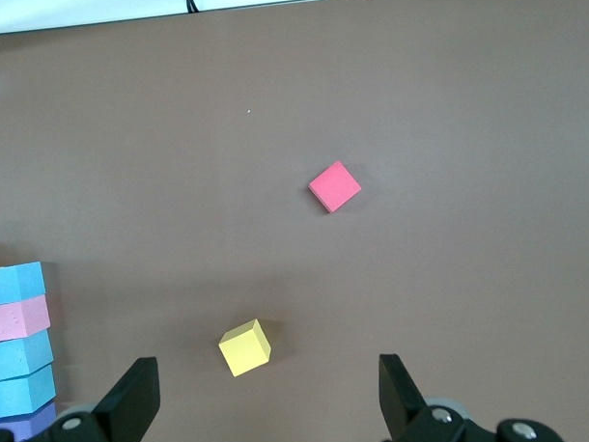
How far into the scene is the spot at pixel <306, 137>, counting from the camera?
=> around 0.648 m
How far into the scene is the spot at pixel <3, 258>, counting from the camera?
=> around 0.668 m
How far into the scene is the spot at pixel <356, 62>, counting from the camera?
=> around 0.643 m
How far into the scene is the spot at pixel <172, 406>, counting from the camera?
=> around 0.662 m
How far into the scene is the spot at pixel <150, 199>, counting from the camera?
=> around 0.658 m
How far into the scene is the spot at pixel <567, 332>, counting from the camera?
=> around 0.639 m
